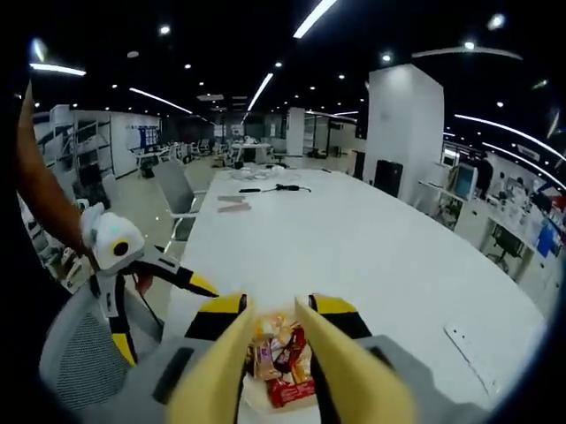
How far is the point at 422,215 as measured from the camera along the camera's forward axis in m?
0.847

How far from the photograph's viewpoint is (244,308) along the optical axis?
9.2 centimetres

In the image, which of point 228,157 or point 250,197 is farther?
point 228,157

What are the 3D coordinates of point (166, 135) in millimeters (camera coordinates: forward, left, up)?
(5439, 4123, 2867)

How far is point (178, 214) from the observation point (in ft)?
3.841

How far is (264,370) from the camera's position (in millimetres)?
198

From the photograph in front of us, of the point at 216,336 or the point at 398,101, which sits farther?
the point at 398,101

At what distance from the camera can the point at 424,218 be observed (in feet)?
2.624

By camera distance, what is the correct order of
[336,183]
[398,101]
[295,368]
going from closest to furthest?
[295,368] → [336,183] → [398,101]

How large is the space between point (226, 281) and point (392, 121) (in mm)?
3126

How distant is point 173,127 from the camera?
5.368m

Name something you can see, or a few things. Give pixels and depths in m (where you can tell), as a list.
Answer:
- grey mesh chair [75, 353]
- sweets [281, 358]: 0.228 m

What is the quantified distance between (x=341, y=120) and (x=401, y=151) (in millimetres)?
3353

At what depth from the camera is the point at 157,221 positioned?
2404 millimetres

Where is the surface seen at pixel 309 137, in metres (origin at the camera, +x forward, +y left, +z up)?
(5.305, -0.911, 2.350)

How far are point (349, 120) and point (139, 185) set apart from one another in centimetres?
641.6

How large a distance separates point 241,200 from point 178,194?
0.705 m

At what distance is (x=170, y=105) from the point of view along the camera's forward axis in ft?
15.969
